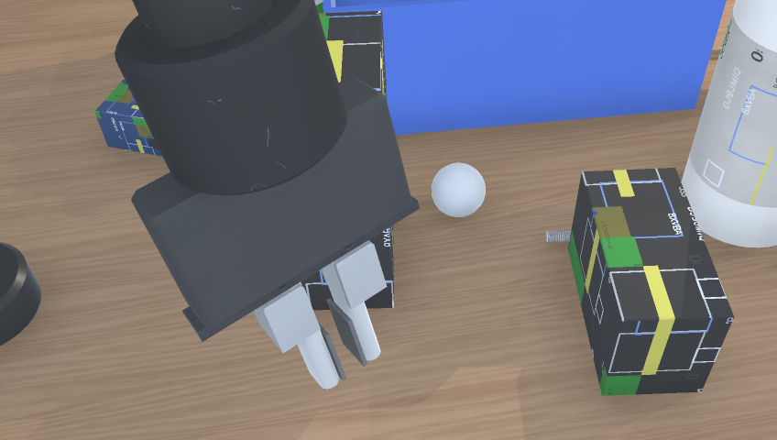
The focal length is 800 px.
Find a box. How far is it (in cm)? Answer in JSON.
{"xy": [646, 283], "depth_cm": 44.6}
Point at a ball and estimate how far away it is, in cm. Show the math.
Pixel: (458, 190)
Endpoints: (432, 190), (485, 190)
Size in the image = 485 − 432 = 53 px
Actual size ≈ 3.8 cm
Distance from the camera = focal length × actual size / size in the image = 800 × 3.8 / 53 = 57.4 cm
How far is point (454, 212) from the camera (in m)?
0.57
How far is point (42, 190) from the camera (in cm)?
63.5
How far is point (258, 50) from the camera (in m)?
0.25
